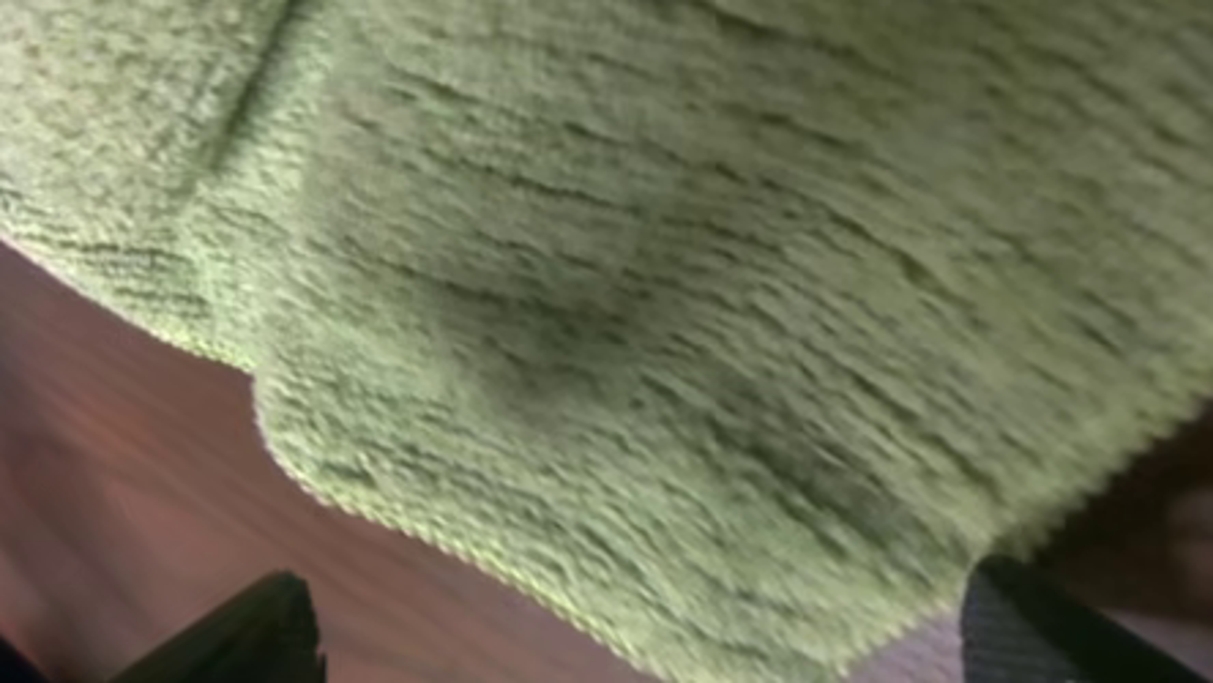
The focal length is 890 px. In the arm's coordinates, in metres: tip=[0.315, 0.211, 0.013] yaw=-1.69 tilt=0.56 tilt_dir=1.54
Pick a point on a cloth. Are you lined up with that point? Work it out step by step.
Cloth: at (733, 176)
Spot straight below the gripper: (682, 554)
Error right in the image ~ 0.001 m
Error up in the image ~ 0.045 m
Image right, in the arm's axes = (cos(yaw), sin(yaw)) = (cos(-1.69), sin(-1.69)) = (-0.119, -0.993)
Image up, in the arm's axes = (-sin(yaw), cos(yaw)) = (0.993, -0.119)
Move = error right * image right + error up * image up = 0.001 * (-0.119, -0.993) + 0.045 * (0.993, -0.119) = (0.045, -0.006) m
Target = tip + move = (0.315, 0.211) + (0.045, -0.006) = (0.360, 0.205) m
Distance to move = sqrt(0.045**2 + (-0.006)**2) = 0.045 m
Lined up (within 0.02 m)? 0.045 >= 0.02, so no
